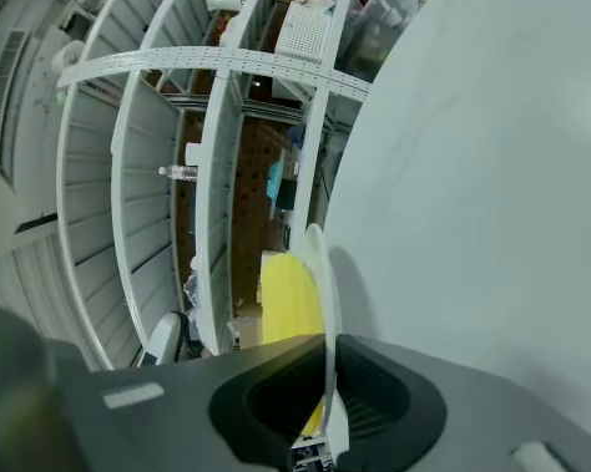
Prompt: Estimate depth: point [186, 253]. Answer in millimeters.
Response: 1440 mm

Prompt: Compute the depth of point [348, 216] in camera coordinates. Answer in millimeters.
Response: 171 mm

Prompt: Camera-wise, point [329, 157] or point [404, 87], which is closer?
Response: point [404, 87]

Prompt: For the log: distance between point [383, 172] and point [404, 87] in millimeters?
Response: 63 mm

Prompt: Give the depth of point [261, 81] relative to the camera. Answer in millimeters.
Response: 1142 mm

